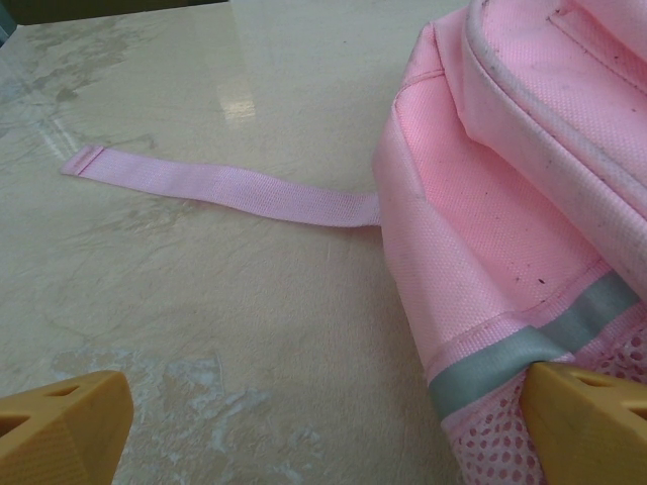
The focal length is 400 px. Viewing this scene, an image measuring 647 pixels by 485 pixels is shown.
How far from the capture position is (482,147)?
0.120 meters

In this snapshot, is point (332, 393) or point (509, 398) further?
point (332, 393)

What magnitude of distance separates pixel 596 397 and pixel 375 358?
88 mm

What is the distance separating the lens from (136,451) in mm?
139

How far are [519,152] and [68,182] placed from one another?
0.749ft

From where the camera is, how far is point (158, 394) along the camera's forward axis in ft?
0.495

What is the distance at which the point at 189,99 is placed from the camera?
264 millimetres

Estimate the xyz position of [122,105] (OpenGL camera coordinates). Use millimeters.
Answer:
(-133, 92, -265)

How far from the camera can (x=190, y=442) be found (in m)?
0.140

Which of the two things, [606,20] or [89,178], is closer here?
[606,20]

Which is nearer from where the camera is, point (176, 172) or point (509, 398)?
point (509, 398)

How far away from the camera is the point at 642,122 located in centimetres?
8.8

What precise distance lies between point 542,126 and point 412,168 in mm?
39

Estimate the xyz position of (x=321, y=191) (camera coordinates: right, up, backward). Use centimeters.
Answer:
(0.1, 2.7, -20.7)

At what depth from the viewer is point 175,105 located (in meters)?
0.261

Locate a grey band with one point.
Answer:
(535,345)

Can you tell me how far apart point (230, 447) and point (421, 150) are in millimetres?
121

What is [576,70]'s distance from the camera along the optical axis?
0.102 meters
